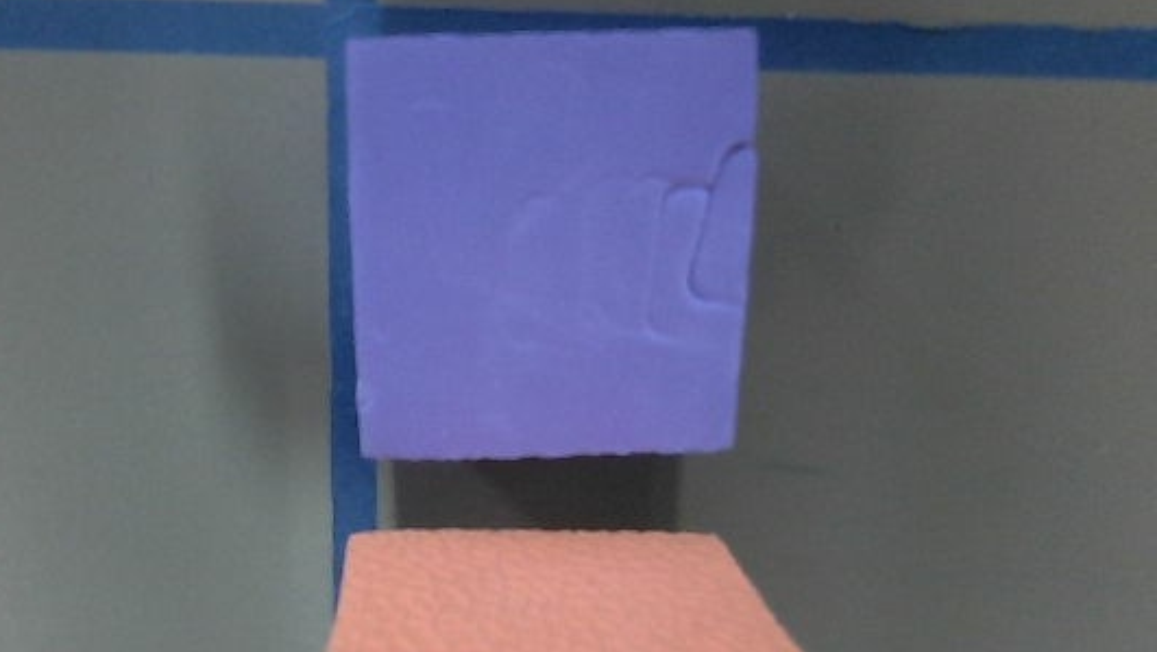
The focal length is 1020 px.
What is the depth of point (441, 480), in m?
0.223
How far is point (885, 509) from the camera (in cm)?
22.6
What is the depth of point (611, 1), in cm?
19.8
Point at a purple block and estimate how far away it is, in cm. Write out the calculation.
Pixel: (554, 184)
Edge pixels: (550, 33), (560, 454)
Size in the image = sqrt((560 - 550)^2 + (454 - 33)^2) = 421 px
Real size: about 6.1 cm
Distance = focal length * real size / size in the image = 1020 * 6.1 / 421 = 14.8 cm
